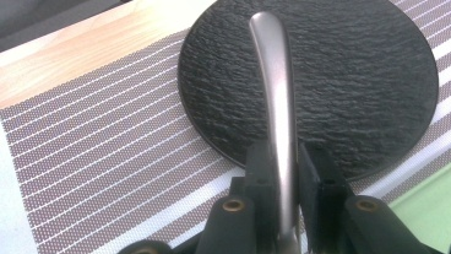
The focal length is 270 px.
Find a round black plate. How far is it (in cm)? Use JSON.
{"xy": [343, 73], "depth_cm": 22.4}
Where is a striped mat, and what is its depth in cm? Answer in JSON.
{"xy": [104, 153], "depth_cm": 21.0}
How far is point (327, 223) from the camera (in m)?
0.073
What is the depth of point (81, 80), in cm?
23.6
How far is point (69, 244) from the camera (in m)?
0.183
